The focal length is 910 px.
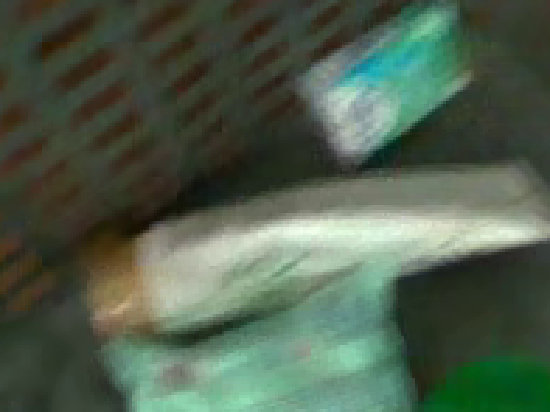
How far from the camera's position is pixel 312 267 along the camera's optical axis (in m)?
0.427

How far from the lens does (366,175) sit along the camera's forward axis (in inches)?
18.50

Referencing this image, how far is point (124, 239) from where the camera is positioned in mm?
456

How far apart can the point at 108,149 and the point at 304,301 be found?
111 millimetres

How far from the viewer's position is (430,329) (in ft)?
1.444

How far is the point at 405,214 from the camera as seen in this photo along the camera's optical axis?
1.378ft

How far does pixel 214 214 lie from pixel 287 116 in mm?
72

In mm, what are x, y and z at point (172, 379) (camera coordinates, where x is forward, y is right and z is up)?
(414, -43, -77)

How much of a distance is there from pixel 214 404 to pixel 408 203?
0.126 meters

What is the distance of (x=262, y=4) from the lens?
37.9cm

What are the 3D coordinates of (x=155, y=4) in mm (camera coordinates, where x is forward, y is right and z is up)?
(339, -42, 73)

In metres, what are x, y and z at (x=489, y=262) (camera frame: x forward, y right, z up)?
(0.449, 0.108, -0.028)

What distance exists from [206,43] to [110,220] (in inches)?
4.13

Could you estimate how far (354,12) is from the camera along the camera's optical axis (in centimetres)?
42.8

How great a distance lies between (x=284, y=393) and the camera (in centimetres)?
41.0

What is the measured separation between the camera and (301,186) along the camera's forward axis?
1.527 ft
